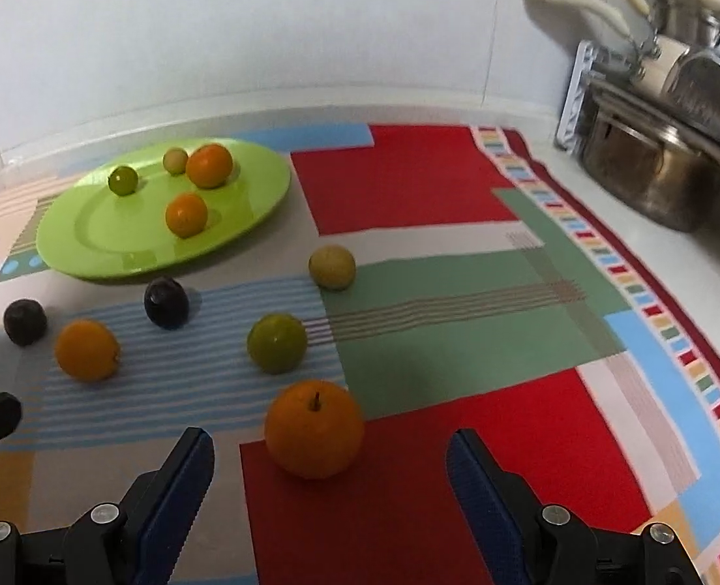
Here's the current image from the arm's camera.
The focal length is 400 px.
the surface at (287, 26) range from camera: 13.2 in.
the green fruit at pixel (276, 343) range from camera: 7.1 in.
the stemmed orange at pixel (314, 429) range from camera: 5.4 in.
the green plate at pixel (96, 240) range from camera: 10.1 in.
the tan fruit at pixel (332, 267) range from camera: 8.9 in.
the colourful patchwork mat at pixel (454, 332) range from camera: 8.7 in.
